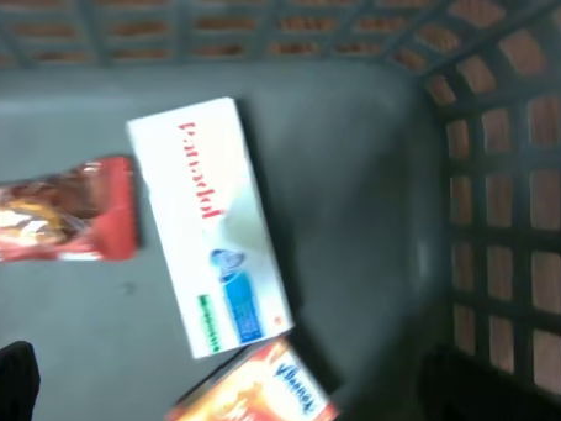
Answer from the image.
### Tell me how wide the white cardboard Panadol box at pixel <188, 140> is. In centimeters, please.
Maybe 5 cm.

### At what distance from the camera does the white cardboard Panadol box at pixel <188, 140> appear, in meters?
Around 0.19 m.

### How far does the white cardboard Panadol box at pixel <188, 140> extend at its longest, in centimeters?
12 cm end to end.

